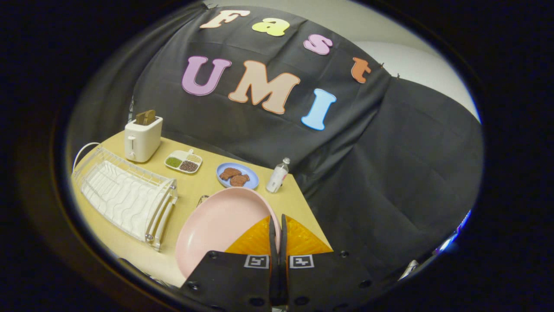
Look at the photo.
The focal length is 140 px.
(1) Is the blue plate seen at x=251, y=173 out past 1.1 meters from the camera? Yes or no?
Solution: no
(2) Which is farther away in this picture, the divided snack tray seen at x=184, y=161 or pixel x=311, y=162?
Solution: That would be pixel x=311, y=162.
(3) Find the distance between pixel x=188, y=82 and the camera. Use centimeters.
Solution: It's roughly 59.9 centimeters from the lens.
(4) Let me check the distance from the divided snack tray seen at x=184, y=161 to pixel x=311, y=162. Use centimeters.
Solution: Around 80.2 centimeters, point to point.
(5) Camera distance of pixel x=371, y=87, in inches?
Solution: The depth is 30.6 inches.
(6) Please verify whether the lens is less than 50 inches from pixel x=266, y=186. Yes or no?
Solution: yes
